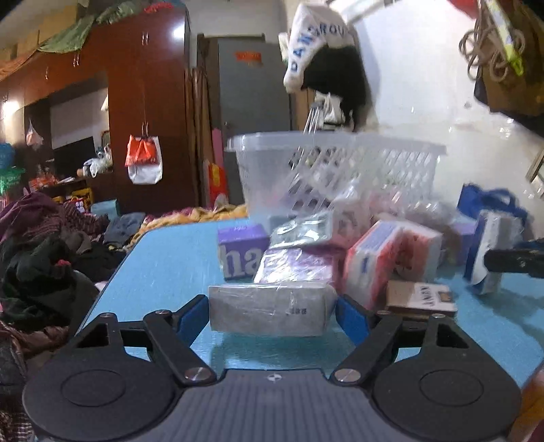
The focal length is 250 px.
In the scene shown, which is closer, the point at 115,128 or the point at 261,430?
the point at 261,430

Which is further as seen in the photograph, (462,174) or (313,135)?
(462,174)

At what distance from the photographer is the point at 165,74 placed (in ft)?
5.910

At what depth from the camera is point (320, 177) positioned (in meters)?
0.250

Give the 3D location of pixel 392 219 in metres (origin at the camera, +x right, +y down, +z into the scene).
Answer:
(0.118, -0.022, 0.230)

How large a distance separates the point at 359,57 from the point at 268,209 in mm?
1438

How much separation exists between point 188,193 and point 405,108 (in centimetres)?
195.0

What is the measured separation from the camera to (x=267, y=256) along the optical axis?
0.205 m

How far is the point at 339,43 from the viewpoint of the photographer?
108.4 cm

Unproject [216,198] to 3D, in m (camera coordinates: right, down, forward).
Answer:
(-0.562, -0.435, 2.509)

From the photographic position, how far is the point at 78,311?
0.530m

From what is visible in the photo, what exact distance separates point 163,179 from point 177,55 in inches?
47.88

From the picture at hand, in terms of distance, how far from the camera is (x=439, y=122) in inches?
30.15

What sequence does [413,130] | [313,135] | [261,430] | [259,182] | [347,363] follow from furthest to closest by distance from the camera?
1. [413,130]
2. [259,182]
3. [313,135]
4. [347,363]
5. [261,430]

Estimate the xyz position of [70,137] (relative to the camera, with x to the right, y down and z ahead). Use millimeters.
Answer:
(-2381, -1224, 2087)

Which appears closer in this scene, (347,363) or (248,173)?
(347,363)

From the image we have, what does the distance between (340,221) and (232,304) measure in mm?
108

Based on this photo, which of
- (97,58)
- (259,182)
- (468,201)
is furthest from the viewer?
(97,58)

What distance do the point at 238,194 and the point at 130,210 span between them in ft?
3.730

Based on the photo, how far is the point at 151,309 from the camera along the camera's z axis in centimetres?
19.5

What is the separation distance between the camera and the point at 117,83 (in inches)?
66.78

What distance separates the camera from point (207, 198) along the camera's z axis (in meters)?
2.487

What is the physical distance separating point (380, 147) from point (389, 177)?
45mm
